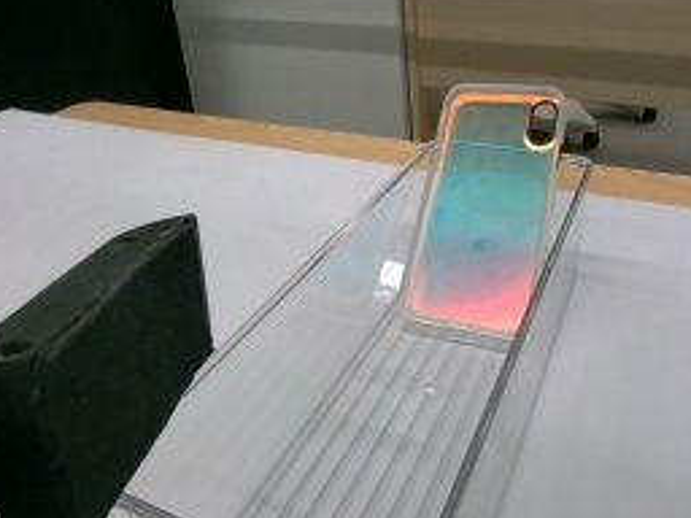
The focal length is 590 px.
is the phone thinner than 5.5 cm across
=> no
Length of the phone (longest side)? No need to be exact. Tell me briefly.
=> About 14 cm.
